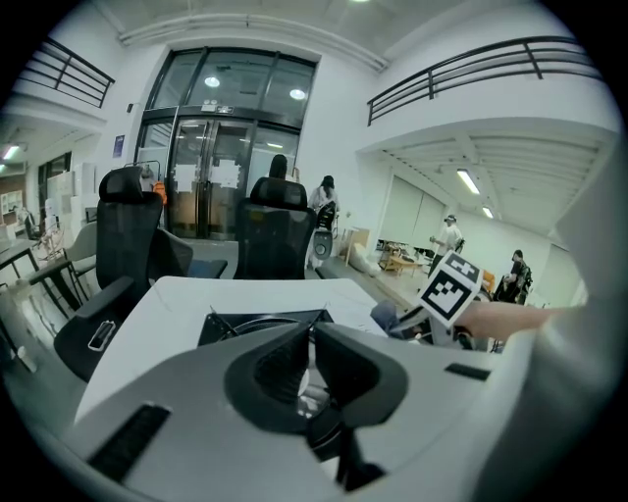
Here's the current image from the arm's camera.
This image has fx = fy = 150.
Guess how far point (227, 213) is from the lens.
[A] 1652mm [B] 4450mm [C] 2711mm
[C] 2711mm
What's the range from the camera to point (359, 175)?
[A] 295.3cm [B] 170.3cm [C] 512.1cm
[A] 295.3cm
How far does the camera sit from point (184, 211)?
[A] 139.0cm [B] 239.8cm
[B] 239.8cm
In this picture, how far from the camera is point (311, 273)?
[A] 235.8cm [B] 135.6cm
[A] 235.8cm
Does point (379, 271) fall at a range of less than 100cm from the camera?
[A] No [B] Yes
[A] No
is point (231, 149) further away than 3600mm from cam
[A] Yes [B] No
[B] No
